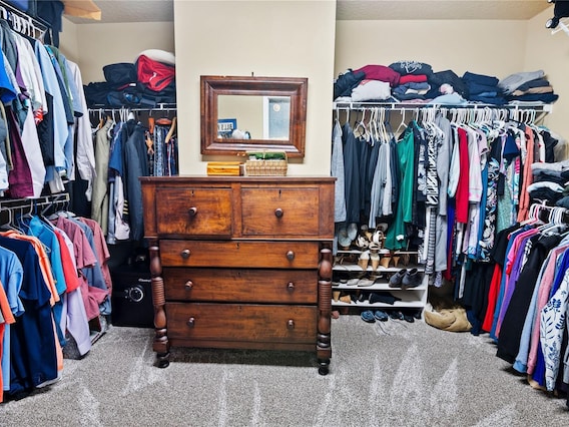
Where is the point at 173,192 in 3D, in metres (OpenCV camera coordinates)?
(-0.57, -0.11, 1.65)

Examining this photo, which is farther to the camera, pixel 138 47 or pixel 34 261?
pixel 138 47

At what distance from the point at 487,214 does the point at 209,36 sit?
7.07ft

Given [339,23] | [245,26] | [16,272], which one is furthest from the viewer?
[339,23]

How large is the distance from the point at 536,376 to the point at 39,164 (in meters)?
2.74

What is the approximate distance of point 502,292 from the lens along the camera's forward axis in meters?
2.00

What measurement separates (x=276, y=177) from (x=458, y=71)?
1994 millimetres

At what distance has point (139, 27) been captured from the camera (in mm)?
2586

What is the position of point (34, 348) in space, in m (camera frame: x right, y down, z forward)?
(-1.25, 0.67, 1.59)

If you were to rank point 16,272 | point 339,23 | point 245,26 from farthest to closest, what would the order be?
point 339,23 > point 245,26 > point 16,272

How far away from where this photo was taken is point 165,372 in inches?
70.0

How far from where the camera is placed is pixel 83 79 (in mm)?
2679

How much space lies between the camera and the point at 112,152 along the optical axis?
2.23 m

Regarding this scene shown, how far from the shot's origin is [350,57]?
2.60 m

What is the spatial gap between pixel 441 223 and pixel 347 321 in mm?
985

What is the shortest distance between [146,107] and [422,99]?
202cm

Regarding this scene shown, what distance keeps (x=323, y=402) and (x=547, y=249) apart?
4.65ft

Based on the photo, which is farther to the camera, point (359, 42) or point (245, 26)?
point (359, 42)

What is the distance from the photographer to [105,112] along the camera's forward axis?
97.1 inches

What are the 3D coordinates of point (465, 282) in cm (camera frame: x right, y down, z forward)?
(130, 49, 232)

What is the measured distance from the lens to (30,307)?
5.21ft

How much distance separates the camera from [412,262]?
2569 millimetres

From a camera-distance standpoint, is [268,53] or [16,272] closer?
[16,272]
